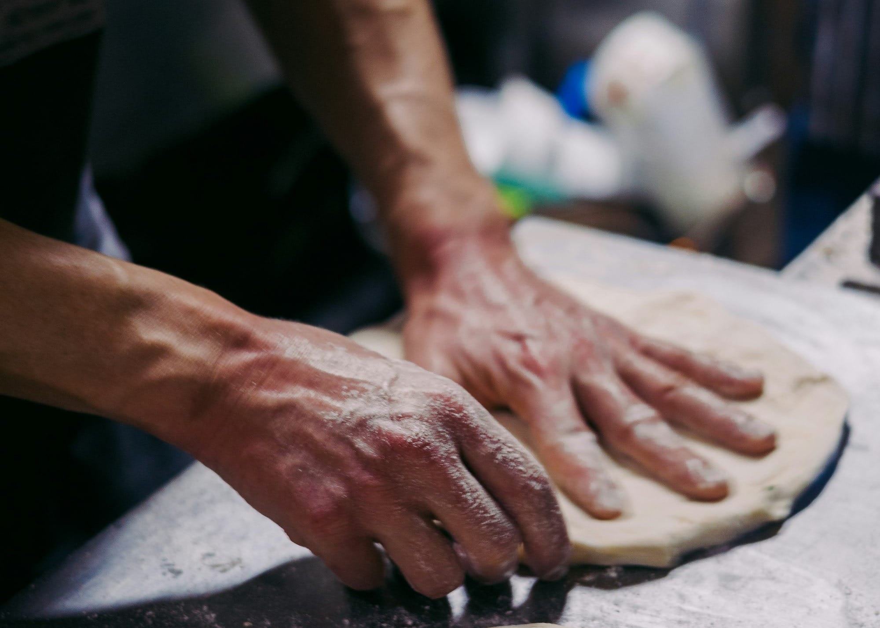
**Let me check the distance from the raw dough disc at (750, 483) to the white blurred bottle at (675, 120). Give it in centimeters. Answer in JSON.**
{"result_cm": 53.3}

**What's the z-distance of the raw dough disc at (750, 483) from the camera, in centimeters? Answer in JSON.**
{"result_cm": 54.5}

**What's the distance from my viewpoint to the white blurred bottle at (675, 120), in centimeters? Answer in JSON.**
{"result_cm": 101.3}

